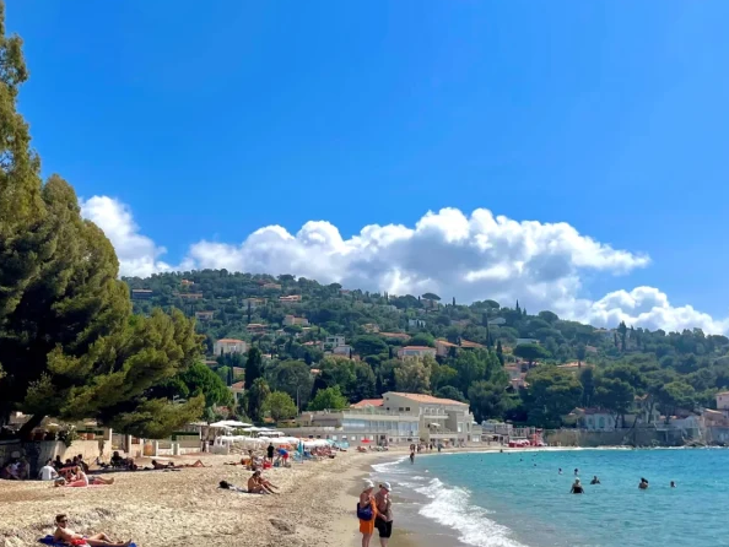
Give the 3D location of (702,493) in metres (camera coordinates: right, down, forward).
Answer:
(16.41, 10.90, 40.12)

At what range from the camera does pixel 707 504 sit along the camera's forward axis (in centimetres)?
3297

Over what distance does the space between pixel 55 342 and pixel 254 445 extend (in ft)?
101

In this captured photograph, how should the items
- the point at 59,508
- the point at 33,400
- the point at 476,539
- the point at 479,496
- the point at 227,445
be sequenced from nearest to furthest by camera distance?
1. the point at 59,508
2. the point at 476,539
3. the point at 33,400
4. the point at 479,496
5. the point at 227,445

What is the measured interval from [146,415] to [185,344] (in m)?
4.67

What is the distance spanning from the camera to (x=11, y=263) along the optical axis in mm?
22398

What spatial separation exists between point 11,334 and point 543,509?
61.0 feet

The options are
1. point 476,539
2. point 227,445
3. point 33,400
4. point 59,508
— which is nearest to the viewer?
point 59,508

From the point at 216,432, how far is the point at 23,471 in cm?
3234

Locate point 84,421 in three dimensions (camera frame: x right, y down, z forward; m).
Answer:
(-9.34, 4.93, 24.84)

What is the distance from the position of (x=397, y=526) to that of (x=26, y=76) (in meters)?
16.2

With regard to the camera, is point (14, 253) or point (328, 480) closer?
point (14, 253)

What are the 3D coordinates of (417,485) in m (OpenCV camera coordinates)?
(2.61, 10.79, 39.73)

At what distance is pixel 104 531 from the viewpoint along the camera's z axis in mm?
14449

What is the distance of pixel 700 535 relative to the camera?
2156cm

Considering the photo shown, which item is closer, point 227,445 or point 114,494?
point 114,494

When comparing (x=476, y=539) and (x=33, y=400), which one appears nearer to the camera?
(x=476, y=539)

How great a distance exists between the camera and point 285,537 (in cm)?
1690

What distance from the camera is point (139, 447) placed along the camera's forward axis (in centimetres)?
3936

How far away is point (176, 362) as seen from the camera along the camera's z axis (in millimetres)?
29118

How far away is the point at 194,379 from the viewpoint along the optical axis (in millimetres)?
65299

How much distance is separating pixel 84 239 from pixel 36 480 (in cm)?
876

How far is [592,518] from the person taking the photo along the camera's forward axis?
24.9 metres
